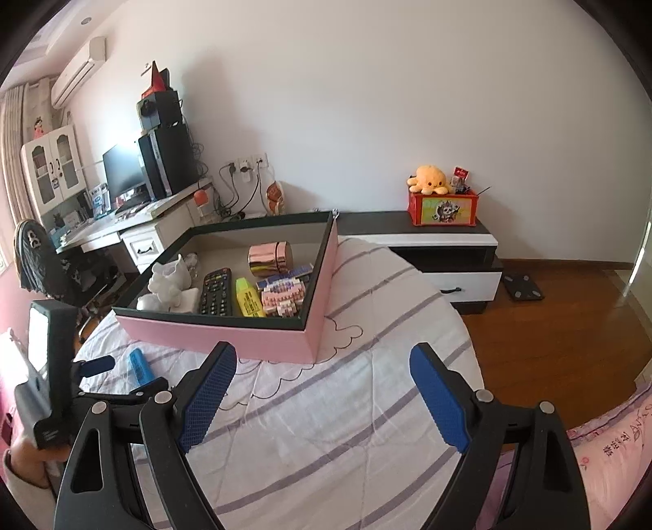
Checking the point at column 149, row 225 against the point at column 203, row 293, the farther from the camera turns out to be the point at column 149, row 225.
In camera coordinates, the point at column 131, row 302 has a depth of 0.288 m.
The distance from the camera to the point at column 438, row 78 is 0.827 m.
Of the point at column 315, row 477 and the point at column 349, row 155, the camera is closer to the point at column 315, row 477.
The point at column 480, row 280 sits 1.007 m from the camera.
